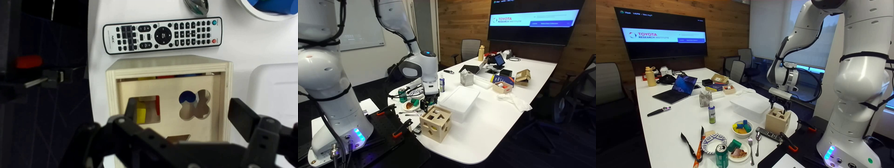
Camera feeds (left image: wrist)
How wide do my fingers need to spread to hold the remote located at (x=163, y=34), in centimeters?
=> 4.7
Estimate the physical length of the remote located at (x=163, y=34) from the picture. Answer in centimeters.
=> 20.2
